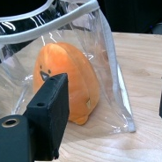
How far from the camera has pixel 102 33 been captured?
223mm

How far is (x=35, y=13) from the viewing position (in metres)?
0.458

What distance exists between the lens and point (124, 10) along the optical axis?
5.096ft

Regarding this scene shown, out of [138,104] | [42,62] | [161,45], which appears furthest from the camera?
[161,45]

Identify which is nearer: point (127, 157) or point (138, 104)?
point (127, 157)

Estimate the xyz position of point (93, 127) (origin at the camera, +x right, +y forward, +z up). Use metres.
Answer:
(0.023, 0.338, -0.082)

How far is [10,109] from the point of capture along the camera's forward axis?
46.1 cm

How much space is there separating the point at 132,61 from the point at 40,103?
1.342 feet

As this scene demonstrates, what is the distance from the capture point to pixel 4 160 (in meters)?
0.054

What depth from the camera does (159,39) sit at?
49.6 cm

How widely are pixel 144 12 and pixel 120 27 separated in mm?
247

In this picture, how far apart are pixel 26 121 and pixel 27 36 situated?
156 millimetres

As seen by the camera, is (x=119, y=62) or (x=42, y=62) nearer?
(x=42, y=62)

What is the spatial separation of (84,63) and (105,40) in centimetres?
9.7

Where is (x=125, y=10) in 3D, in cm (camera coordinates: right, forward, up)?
(36.9, 155.0, 58.5)

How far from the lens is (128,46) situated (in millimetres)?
512

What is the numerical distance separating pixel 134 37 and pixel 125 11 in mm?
1129

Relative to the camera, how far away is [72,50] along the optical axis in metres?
0.317

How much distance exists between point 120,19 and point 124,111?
1.504m

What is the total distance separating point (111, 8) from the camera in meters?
1.609

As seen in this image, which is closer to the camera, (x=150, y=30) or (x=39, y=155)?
(x=39, y=155)

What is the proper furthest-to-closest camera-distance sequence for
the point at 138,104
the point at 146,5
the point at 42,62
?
the point at 146,5 → the point at 138,104 → the point at 42,62

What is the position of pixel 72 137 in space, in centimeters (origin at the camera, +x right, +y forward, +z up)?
(-1.4, 33.5, -9.9)
